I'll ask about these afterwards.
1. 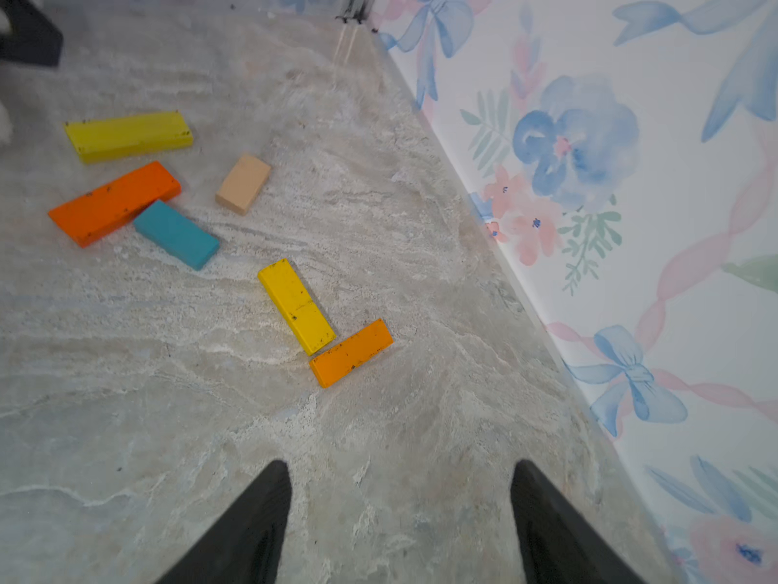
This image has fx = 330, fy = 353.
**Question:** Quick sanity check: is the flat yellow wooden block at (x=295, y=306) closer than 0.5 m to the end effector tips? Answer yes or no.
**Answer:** Yes.

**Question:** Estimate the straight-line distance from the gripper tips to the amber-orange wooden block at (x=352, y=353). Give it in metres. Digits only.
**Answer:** 0.239

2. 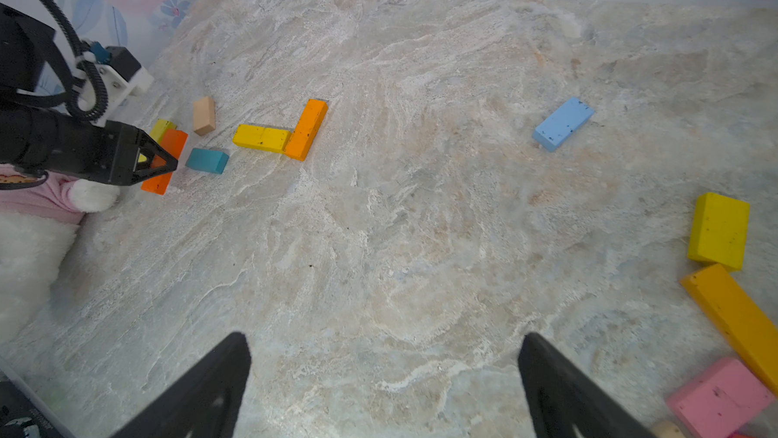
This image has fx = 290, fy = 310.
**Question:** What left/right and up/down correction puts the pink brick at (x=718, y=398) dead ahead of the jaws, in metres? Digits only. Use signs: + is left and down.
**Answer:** [-0.257, 0.153]

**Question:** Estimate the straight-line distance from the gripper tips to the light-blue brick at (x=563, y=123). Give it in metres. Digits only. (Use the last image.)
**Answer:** 0.334

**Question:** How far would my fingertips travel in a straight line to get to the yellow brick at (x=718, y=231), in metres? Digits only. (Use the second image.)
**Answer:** 0.347

